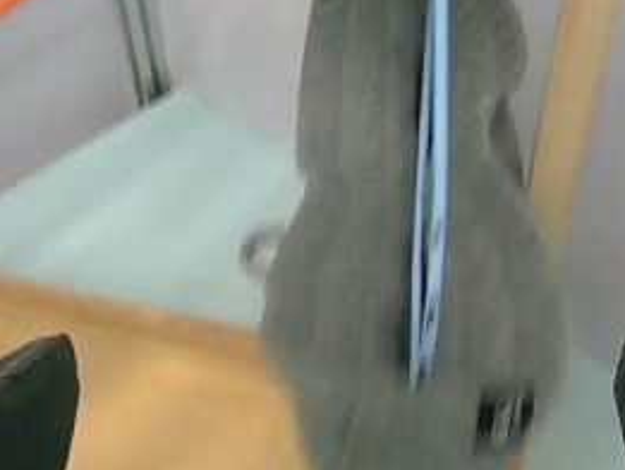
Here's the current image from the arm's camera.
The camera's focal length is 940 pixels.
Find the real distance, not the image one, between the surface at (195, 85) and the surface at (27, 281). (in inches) 12.3 inches
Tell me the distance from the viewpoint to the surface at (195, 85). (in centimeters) 98.8 centimeters
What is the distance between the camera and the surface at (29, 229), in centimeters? 87.1 centimeters
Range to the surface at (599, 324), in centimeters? 72.0 centimeters
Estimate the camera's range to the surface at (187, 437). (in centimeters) 70.2 centimeters
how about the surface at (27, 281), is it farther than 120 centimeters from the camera no
